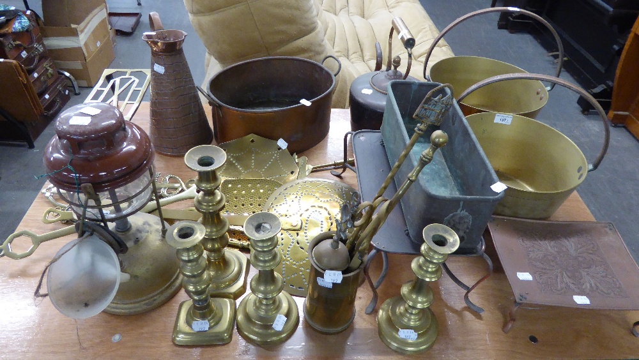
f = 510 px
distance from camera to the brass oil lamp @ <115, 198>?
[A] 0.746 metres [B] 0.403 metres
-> [A]
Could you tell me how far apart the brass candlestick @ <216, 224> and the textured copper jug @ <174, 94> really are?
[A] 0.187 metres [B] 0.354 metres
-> [B]
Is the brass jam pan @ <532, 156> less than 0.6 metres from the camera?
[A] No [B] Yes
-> [A]
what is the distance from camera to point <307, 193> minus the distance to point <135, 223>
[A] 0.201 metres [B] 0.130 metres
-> [B]
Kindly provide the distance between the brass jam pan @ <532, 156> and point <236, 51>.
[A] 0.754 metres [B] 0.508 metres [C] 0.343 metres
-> [A]
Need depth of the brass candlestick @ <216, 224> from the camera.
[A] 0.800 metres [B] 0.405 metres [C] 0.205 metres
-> [A]
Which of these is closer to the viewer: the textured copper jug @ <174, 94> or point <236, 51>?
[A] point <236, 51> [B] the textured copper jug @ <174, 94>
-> [B]
